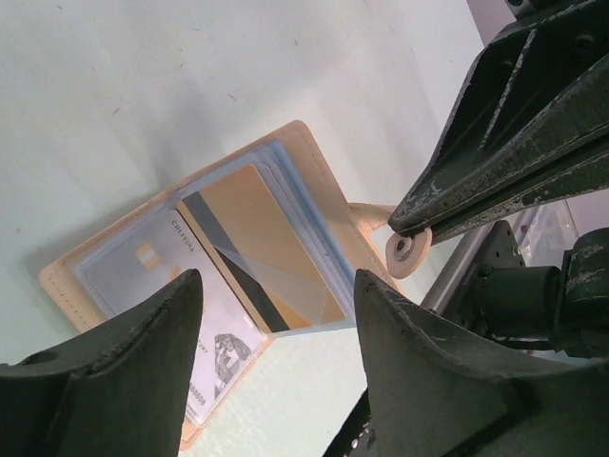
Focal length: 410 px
Operator: Distance from point (186, 245) to point (74, 79)?
(a) 18.5 cm
(b) 9.2 cm
Robot: b
Operator: Distance from point (248, 29) to point (402, 183)?
(a) 54.2 cm
(b) 25.1 cm
(c) 36.9 cm
(d) 17.1 cm
Robot: d
Operator: Distance from point (338, 127) to point (292, 412)?
(a) 32.8 cm
(b) 6.8 cm
(c) 11.5 cm
(d) 19.4 cm
Robot: d
Operator: Tell me if point (186, 245) is beyond 9.6 cm from the camera.
(a) Yes
(b) No
Robot: a
Operator: From the camera, how far is point (295, 412)?
(a) 63.4 cm
(b) 24.0 cm
(c) 39.0 cm
(d) 102.9 cm
Robot: b
Operator: Give the depth of point (338, 127) relative to the camera.
(a) 52.1 cm
(b) 17.3 cm
(c) 30.0 cm
(d) 90.4 cm
Robot: c
Operator: Quick sanity check: point (402, 183) more than 10 cm out from the camera?
(a) Yes
(b) No
Robot: a
Operator: Range to point (292, 412)?
(a) 131.8 cm
(b) 74.6 cm
(c) 23.9 cm
(d) 42.2 cm
Robot: c
